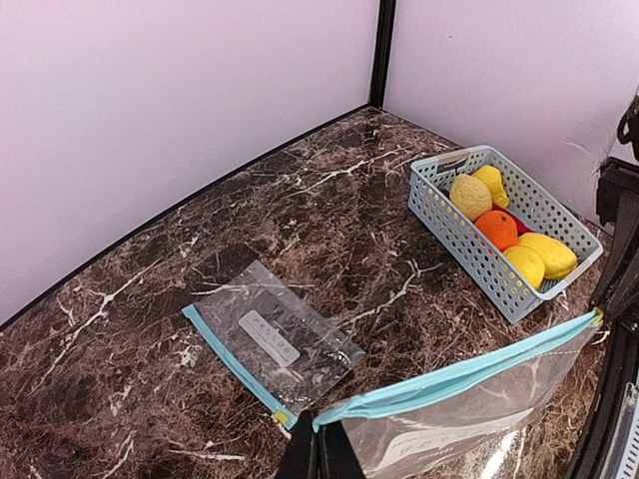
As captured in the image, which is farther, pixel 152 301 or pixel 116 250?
pixel 116 250

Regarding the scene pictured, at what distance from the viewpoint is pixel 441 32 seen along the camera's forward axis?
0.660 meters

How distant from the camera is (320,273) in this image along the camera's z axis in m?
0.475

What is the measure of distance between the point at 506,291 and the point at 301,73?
1.829 feet

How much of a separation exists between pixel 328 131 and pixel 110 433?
0.693 metres

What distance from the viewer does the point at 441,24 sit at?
0.648 m

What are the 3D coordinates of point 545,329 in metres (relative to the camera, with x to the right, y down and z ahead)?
(0.341, 0.129, 0.406)

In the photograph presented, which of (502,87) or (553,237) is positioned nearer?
(553,237)

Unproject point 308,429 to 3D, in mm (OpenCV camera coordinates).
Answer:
(-1, 48, 78)

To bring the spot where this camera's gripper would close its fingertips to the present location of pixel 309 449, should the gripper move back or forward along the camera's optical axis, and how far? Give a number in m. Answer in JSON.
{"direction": "back", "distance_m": 0.023}

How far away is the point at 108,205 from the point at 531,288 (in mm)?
617

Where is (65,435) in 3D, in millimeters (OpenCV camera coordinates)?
(-300, 237, 295)

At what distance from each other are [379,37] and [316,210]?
1.741 ft

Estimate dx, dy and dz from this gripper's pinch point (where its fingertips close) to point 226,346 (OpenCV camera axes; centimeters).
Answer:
(-10.6, 7.5, 30.3)

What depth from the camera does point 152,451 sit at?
11.86 inches

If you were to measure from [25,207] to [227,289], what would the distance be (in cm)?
32.6

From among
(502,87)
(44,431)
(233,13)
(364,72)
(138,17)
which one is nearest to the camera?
(44,431)

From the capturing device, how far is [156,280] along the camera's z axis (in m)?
0.459

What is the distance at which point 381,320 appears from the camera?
1.396ft

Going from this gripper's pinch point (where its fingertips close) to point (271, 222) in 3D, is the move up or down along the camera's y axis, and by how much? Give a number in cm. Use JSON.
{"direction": "up", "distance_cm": 8.4}

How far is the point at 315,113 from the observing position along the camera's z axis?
29.41 inches

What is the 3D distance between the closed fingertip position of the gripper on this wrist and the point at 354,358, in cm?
31.1

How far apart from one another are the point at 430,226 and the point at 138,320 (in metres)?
0.458

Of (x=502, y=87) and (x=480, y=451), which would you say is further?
(x=502, y=87)

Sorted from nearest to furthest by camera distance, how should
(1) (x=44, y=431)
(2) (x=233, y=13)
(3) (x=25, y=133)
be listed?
(1) (x=44, y=431) < (3) (x=25, y=133) < (2) (x=233, y=13)

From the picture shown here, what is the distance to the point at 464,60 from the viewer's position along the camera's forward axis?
66.2cm

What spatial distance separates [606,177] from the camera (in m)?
0.169
